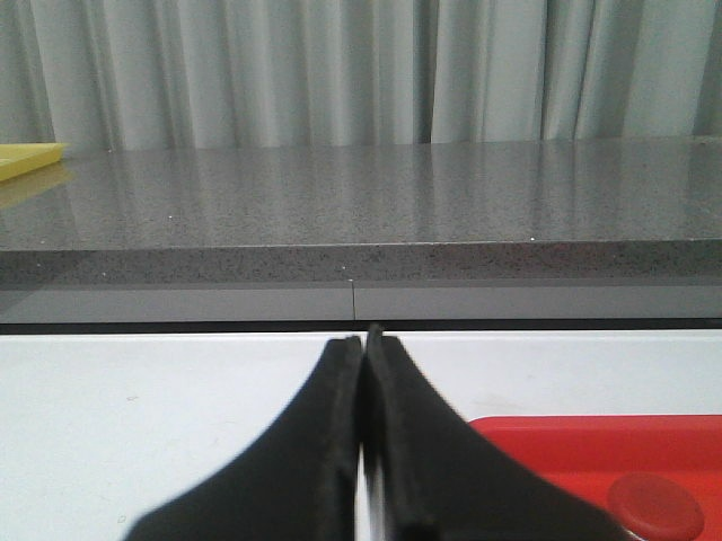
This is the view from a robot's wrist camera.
The estimated depth of point x=342, y=55 from the camera is 41.5 inches.
Point x=439, y=326 appears at a camera distance of 23.0 inches.
Between point x=205, y=106 and point x=194, y=473, the lens is nearest to point x=194, y=473.
The distance between the camera and point x=389, y=353 comes out to 4.4 inches.
Seen from the camera, point x=146, y=271 lies at a depth of 22.3 inches.
Seen from the camera, point x=443, y=319 lies at a depth of 22.9 inches.
